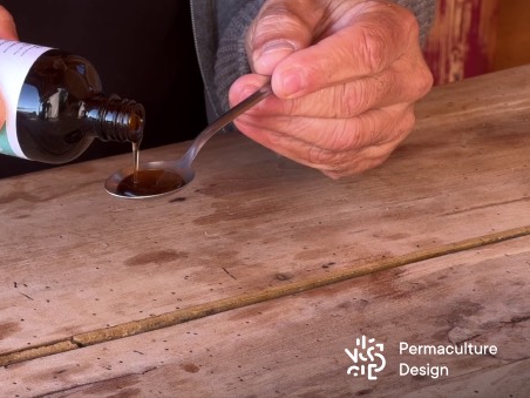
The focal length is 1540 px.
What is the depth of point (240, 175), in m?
0.711
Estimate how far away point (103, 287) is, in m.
0.604
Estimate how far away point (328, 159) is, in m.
0.689
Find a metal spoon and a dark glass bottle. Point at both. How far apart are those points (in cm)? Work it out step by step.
Metal spoon: pixel (174, 168), depth ≈ 71.2 cm
Dark glass bottle: pixel (47, 101), depth ≈ 61.7 cm
Offset across the image ≈ 6.0 cm
Depth offset = 71.2 − 61.7 = 9.5 cm
Total distance = √(offset across the image² + depth offset²) = √(6.0² + 9.5²) = 11.2 cm
